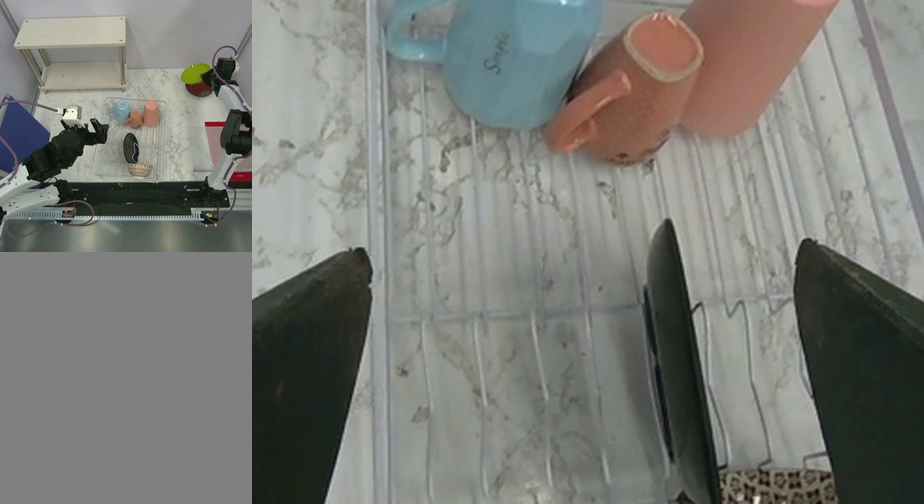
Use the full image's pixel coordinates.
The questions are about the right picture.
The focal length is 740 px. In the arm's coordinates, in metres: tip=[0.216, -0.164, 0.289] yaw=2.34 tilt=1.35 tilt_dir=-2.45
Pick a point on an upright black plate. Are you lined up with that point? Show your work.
Upright black plate: pixel (672, 363)
Going straight down, the gripper lands at: (414, 436)
Gap right in the picture ≈ 0.090 m
Gap up in the picture ≈ 0.018 m
Picture right, in the arm's axes = (cos(yaw), sin(yaw)) = (cos(2.34), sin(2.34)) = (-0.696, 0.718)
Picture up, in the arm's axes = (-sin(yaw), cos(yaw)) = (-0.718, -0.696)
Move = gap right · picture right + gap up · picture up = 0.090 · (-0.696, 0.718) + 0.018 · (-0.718, -0.696) = (-0.076, 0.052) m
Target = tip + move = (0.216, -0.164) + (-0.076, 0.052) = (0.140, -0.112) m
Length of the move = √((-0.076)² + 0.052²) = 0.092 m
Lined up (within 0.02 m)? 0.092 ≥ 0.02, so no
